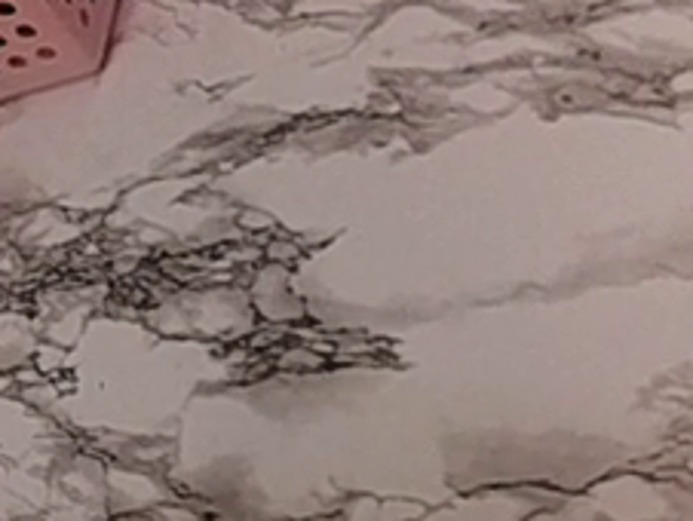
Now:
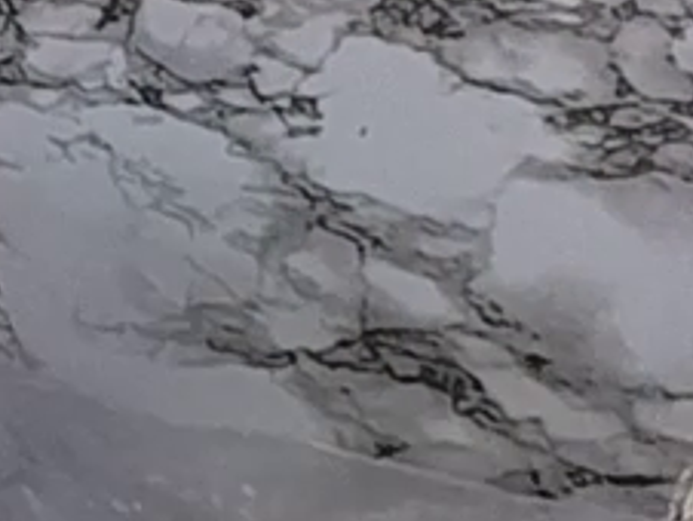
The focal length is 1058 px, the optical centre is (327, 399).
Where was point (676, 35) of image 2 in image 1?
[293, 271]
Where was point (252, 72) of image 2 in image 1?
[36, 356]
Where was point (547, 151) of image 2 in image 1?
[211, 375]
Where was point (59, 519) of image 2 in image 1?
out of view
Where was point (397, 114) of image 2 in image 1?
[121, 369]
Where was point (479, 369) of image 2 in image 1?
out of view
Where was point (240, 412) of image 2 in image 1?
out of view
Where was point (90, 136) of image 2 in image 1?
out of view
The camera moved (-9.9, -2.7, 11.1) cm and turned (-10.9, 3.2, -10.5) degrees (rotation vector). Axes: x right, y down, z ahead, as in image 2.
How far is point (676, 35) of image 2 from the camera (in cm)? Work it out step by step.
Same point in image 1: (293, 271)
Lens distortion: too large to triangulate
Depth by eye ≈ 23.1 cm
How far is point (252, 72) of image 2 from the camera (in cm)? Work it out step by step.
Same point in image 1: (36, 356)
Lens distortion: too large to triangulate
Depth by eye ≈ 25.5 cm
